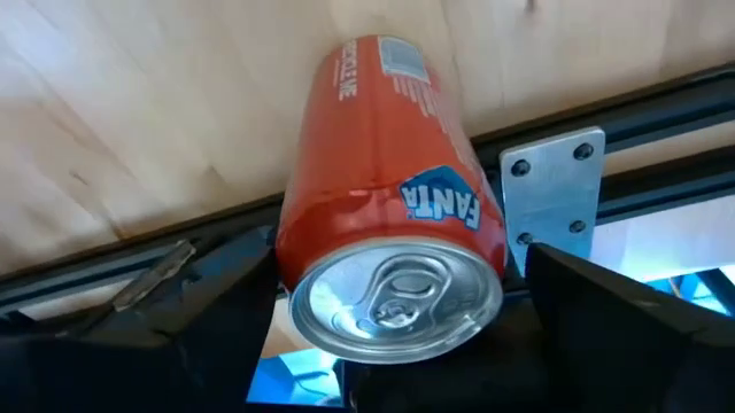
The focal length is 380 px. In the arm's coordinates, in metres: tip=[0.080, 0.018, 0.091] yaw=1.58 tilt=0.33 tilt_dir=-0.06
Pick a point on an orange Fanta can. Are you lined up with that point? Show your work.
Orange Fanta can: at (391, 218)
Where the gripper would land: (392, 108)
Offset right in the image: about -0.005 m
Offset up in the image: about 0.028 m (measured in the arm's xy plane; from this camera angle, the point appears below the landing spot)
Image right, in the arm's axes = (cos(yaw), sin(yaw)) = (cos(1.58), sin(1.58)) = (-0.009, 1.000)
Image up, in the arm's axes = (-sin(yaw), cos(yaw)) = (-1.000, -0.009)
Move = offset right * image right + offset up * image up = -0.005 * (-0.009, 1.000) + 0.028 * (-1.000, -0.009) = (-0.028, -0.005) m
New position = tip + move = (0.080, 0.018) + (-0.028, -0.005) = (0.052, 0.013) m
Length of the move = sqrt((-0.028)^2 + (-0.005)^2) = 0.028 m
Lined up (within 0.02 m)? 0.028 >= 0.02, so no
